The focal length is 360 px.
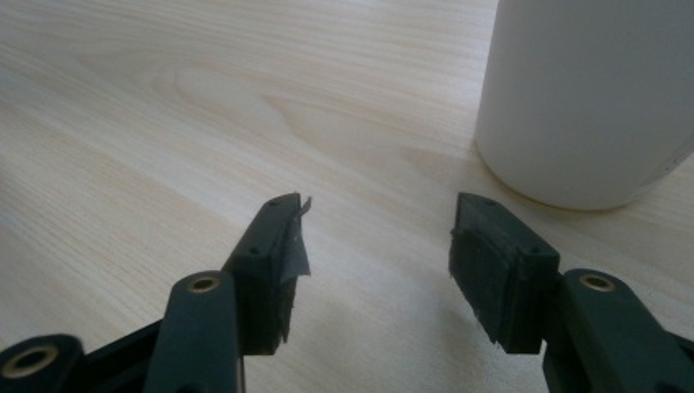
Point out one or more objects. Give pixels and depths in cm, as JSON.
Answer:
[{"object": "cup", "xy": [590, 99], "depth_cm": 9.3}]

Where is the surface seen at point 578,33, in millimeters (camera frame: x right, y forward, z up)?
(55, 84, 39)

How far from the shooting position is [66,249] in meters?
0.153

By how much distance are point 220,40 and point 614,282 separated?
0.800ft

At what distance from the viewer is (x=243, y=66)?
0.696 ft

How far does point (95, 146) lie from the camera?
0.618 feet

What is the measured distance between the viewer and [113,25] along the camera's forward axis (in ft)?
0.855

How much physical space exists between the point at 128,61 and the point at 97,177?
9.9 centimetres

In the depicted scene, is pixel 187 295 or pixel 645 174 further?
pixel 645 174

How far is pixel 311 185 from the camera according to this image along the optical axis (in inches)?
6.17

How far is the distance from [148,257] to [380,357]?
102 millimetres

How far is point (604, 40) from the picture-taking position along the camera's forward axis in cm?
8.0

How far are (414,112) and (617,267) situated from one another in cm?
10.3

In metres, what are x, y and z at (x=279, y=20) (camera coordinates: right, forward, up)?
(-0.045, 0.236, 0.117)

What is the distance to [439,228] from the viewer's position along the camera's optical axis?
138mm

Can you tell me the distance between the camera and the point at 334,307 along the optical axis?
126mm

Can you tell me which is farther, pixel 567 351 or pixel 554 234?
pixel 554 234

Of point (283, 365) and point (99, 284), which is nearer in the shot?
point (283, 365)
